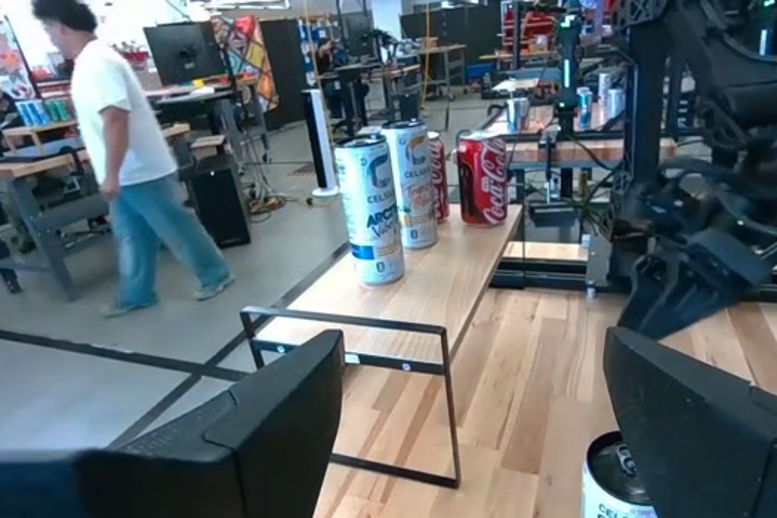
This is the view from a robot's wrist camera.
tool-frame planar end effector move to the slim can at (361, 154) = left: 0.082 m / up: 0.002 m
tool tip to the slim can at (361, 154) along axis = 0.388 m
